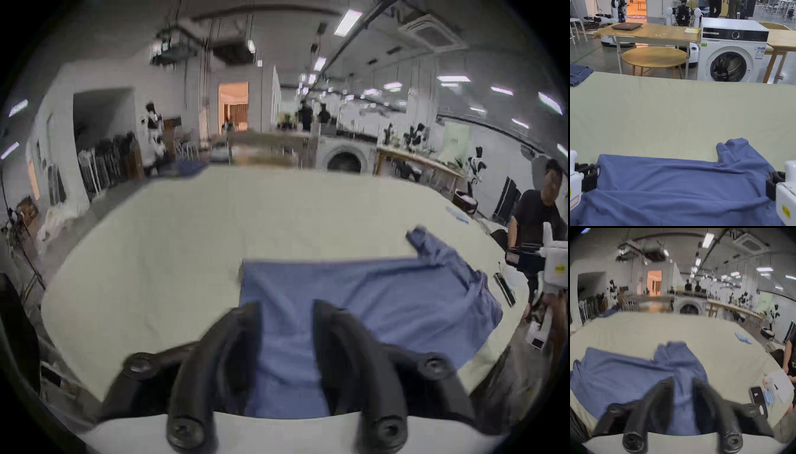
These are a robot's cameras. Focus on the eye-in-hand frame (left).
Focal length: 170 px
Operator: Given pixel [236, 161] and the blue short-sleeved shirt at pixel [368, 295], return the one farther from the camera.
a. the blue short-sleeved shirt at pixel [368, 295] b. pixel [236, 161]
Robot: b
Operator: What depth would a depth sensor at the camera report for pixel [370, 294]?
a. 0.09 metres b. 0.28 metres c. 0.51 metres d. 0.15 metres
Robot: b
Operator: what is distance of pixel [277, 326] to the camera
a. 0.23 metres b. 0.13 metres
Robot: a
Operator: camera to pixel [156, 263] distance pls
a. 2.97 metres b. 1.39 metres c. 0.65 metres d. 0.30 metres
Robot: d
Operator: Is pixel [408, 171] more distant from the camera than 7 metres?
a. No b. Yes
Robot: a
